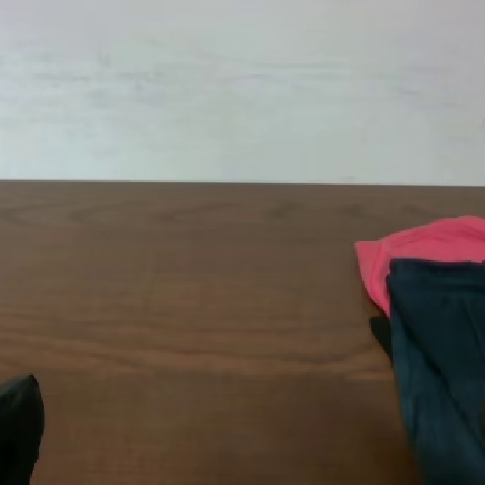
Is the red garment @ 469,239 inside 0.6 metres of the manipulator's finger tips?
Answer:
Yes
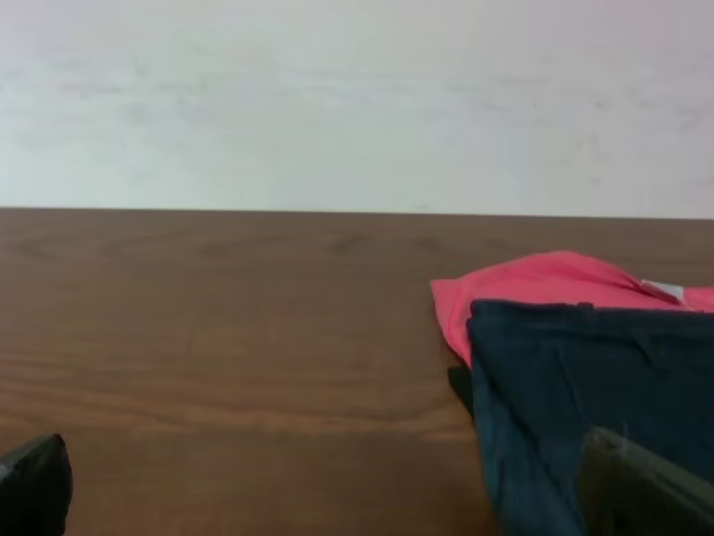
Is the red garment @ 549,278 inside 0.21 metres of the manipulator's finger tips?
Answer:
No
